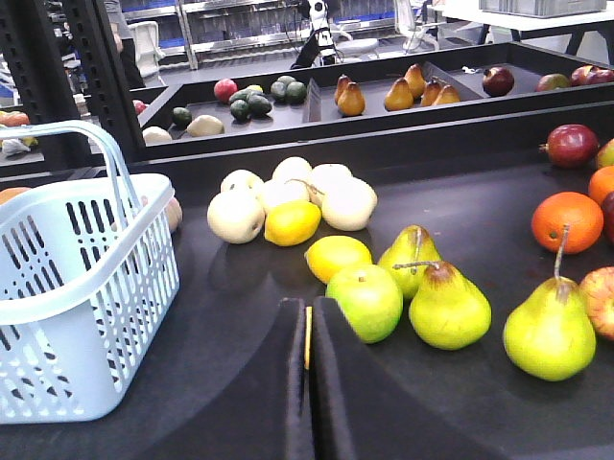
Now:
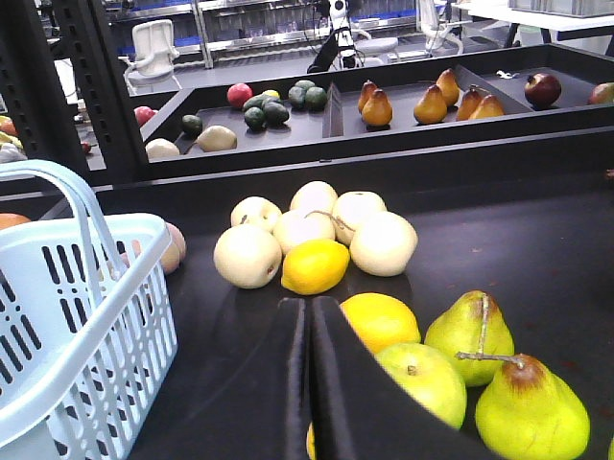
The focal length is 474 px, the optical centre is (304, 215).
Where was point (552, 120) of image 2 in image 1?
[499, 105]
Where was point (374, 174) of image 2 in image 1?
[345, 152]
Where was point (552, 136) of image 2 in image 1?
[496, 118]
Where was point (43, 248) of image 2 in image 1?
[67, 204]
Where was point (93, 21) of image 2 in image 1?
[97, 20]
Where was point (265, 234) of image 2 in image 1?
[250, 199]
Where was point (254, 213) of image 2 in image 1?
[241, 183]
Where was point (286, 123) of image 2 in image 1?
[269, 114]
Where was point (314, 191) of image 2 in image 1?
[292, 164]
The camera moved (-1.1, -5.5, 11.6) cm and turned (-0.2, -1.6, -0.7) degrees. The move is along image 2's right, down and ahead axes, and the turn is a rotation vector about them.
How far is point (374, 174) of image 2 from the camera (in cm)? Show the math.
Same point in image 1: (345, 152)
Lens distortion: small
With the camera's turn undone = (345, 152) rotated by (0.2, 1.6, 0.7) degrees = (359, 151)
Parallax in y = 151 - 174 = -23 px
Pixels from centre = 151 - 215 = -64 px
Depth = (focal length × move down - pixels from centre × move ahead) / parallax = (474 × (-5.5) - (-64) × 11.6) / (-23) = (-2607 - (-742.4)) / (-23) = -1864.6 / (-23) = 81.1 cm
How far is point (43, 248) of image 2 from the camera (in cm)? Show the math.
Same point in image 1: (67, 204)
Lens distortion: small
With the camera's turn undone = (67, 204) rotated by (0.2, 1.6, 0.7) degrees = (83, 200)
Parallax in y = 200 - 248 = -48 px
Pixels from centre = 200 - 215 = -15 px
Depth = (focal length × move down - pixels from centre × move ahead) / parallax = (474 × (-5.5) - (-15) × 11.6) / (-48) = (-2607 - (-174)) / (-48) = -2433 / (-48) = 50.7 cm
